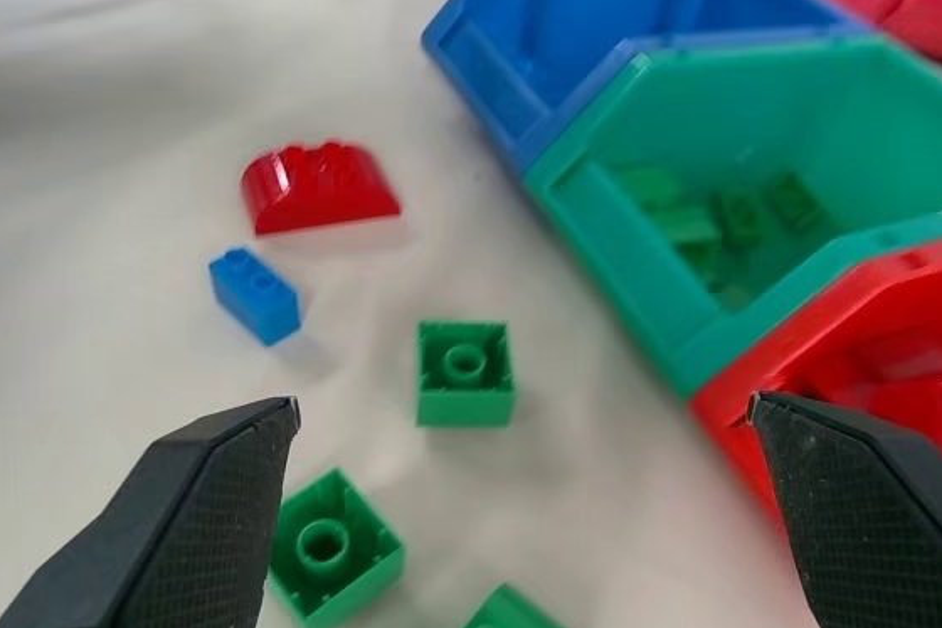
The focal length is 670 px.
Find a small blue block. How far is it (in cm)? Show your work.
Pixel: (254, 293)
Opposite edges: (216, 259), (295, 330)
Apparent span = sqrt((295 - 216)^2 + (330 - 259)^2) = 106 px
Physical span: about 3.5 cm
Depth = focal length * physical span / apparent span = 670 * 3.5 / 106 = 22.1 cm
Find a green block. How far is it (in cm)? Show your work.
Pixel: (335, 554)
Opposite edges: (275, 590), (377, 515)
Apparent span = sqrt((377 - 275)^2 + (590 - 515)^2) = 127 px
Physical span: about 3.0 cm
Depth = focal length * physical span / apparent span = 670 * 3.0 / 127 = 15.8 cm
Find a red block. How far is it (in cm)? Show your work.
Pixel: (298, 187)
Opposite edges: (245, 195), (381, 175)
Apparent span = sqrt((381 - 245)^2 + (195 - 175)^2) = 137 px
Physical span: about 5.5 cm
Depth = focal length * physical span / apparent span = 670 * 5.5 / 137 = 26.9 cm
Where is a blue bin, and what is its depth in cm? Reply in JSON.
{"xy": [527, 41], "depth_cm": 33.9}
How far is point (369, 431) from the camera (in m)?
0.216
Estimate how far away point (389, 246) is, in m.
0.272
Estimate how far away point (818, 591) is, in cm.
8.5
